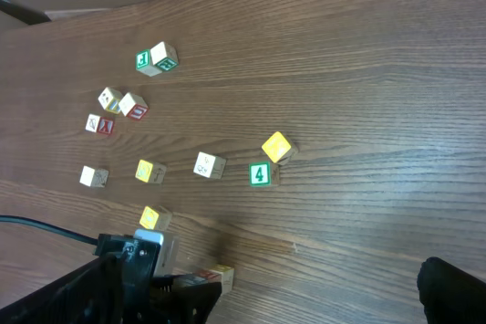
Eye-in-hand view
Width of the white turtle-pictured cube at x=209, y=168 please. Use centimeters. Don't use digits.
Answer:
four centimetres
